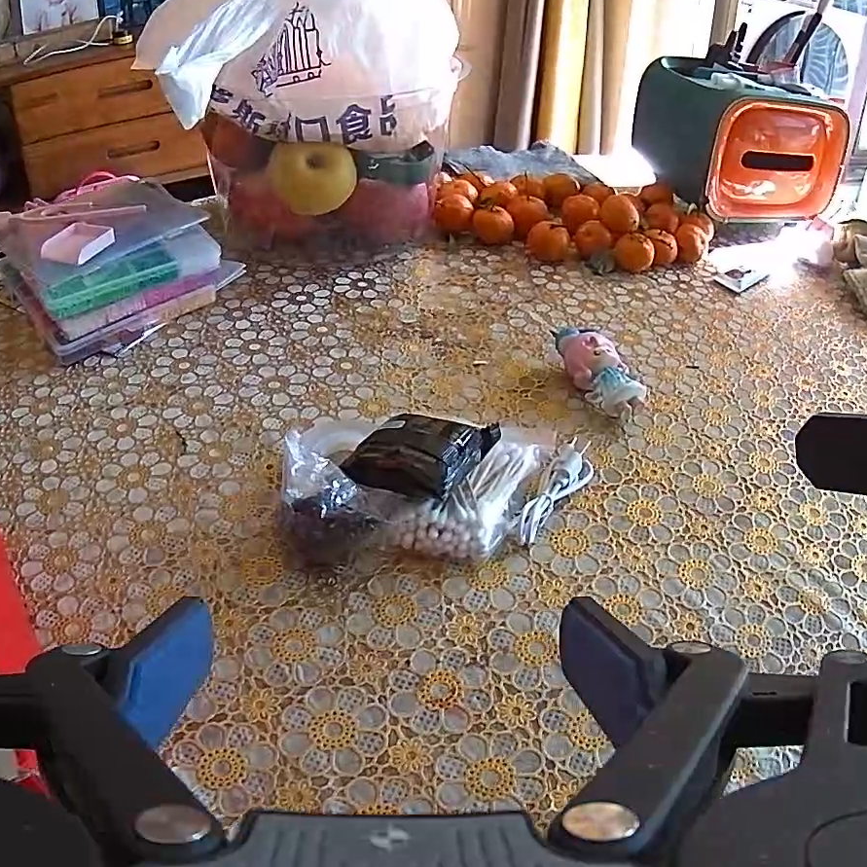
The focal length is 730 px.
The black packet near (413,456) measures 5.9 centimetres across.
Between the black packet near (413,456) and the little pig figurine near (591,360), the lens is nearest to the black packet.
